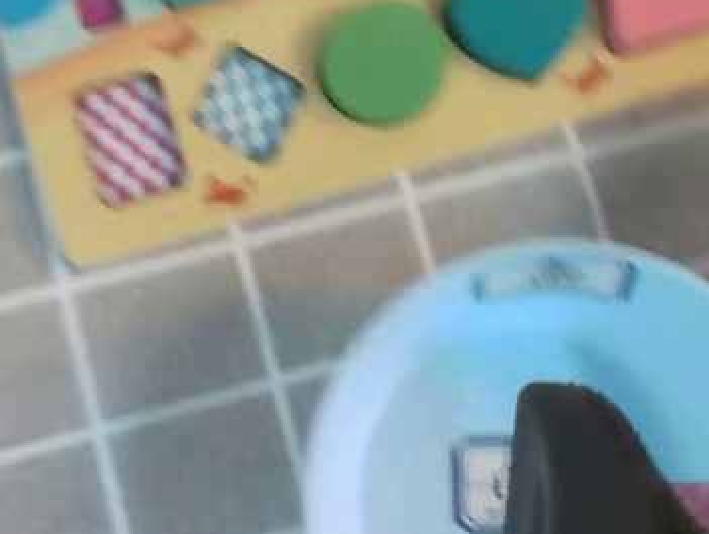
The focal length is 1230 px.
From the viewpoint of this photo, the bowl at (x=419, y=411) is 32 centimeters away.
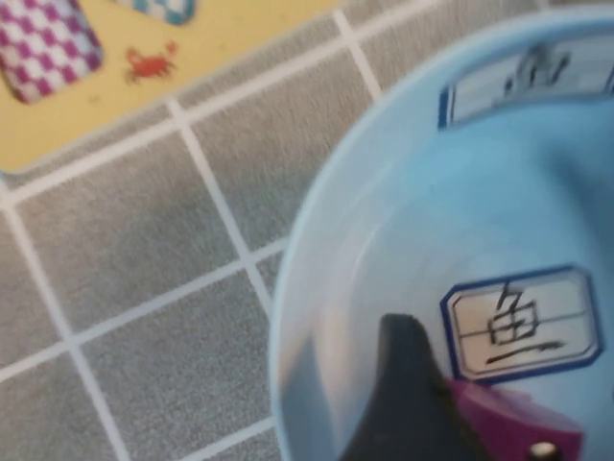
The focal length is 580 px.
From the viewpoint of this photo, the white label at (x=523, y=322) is 14 centimeters away.
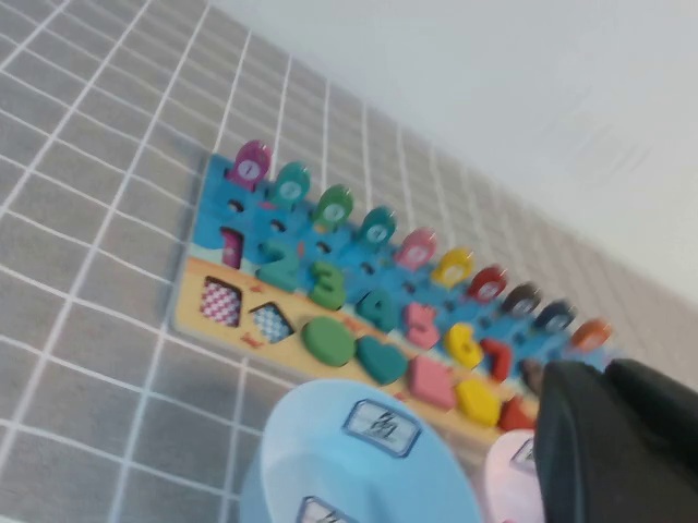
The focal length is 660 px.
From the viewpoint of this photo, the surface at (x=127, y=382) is 32 centimeters away.
